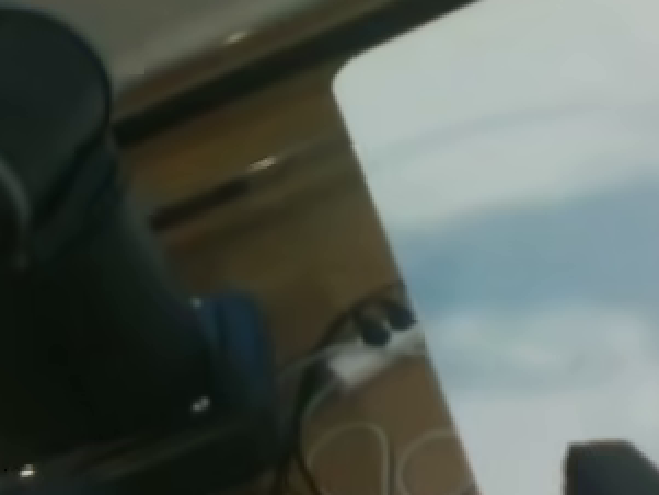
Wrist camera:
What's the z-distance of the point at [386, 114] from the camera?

79.6 centimetres

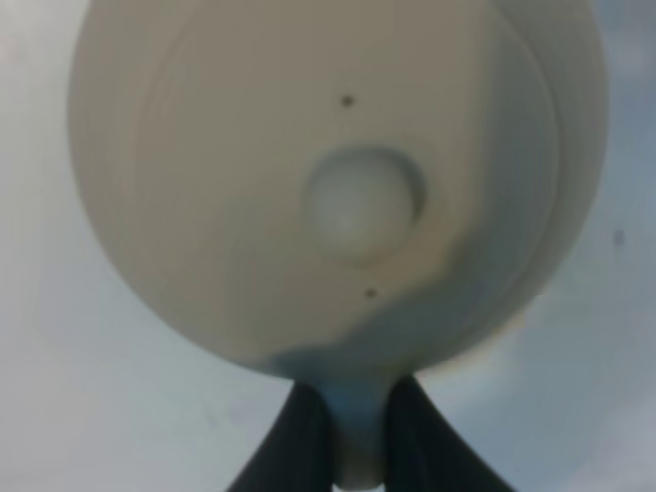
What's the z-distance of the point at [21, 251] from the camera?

21.3 centimetres

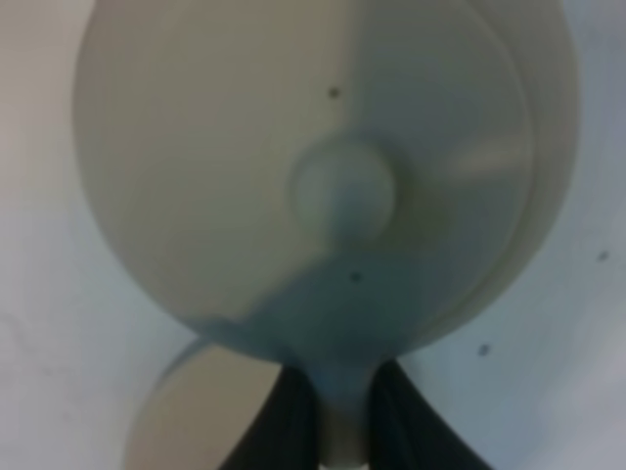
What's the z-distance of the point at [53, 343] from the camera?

19.4 centimetres

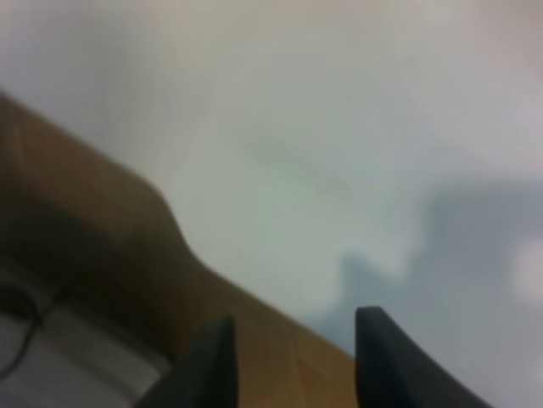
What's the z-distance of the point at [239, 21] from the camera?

32.4 centimetres

